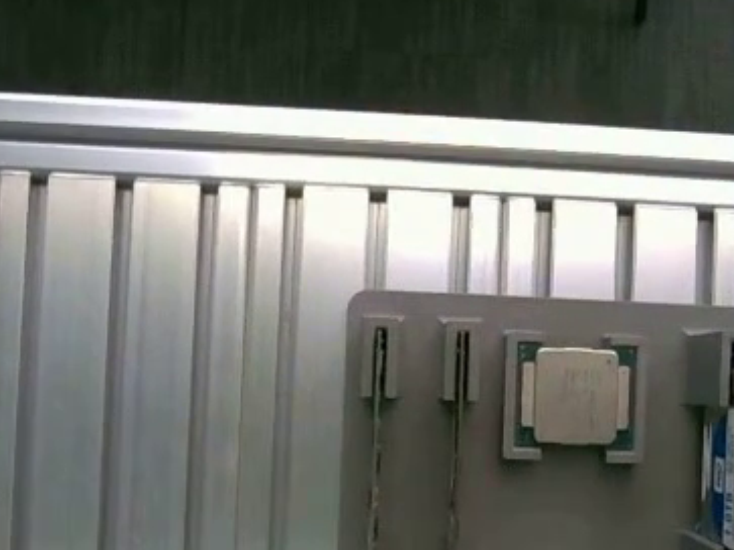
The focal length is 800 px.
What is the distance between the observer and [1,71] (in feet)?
4.141

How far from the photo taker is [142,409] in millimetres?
371

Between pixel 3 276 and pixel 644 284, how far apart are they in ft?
0.984

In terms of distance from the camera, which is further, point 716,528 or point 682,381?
point 682,381

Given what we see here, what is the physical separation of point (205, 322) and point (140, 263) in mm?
40

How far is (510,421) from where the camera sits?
1.156 feet

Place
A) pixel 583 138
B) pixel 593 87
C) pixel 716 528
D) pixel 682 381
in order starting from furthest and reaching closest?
pixel 593 87
pixel 583 138
pixel 682 381
pixel 716 528

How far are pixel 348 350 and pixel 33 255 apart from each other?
6.01 inches

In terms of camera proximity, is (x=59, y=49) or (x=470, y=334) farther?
(x=59, y=49)

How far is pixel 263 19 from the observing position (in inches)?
50.25

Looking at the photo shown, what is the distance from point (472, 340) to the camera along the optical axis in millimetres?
346

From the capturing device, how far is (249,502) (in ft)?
1.193

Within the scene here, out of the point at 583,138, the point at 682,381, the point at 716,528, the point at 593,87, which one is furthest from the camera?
the point at 593,87

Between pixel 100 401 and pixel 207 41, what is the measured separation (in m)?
0.993

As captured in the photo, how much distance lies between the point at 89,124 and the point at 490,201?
0.622 ft

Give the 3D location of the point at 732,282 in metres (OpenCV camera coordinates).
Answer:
(0.178, 0.003, 0.375)

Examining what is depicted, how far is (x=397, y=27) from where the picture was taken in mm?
1275

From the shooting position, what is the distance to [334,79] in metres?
1.260

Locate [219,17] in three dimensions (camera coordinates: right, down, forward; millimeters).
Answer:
(-220, -387, 1277)

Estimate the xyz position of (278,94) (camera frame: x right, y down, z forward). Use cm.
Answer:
(-13.2, -27.0, 125.5)

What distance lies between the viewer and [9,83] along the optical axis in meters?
1.260

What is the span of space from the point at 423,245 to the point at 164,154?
128mm

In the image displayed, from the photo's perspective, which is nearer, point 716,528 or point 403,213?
point 716,528
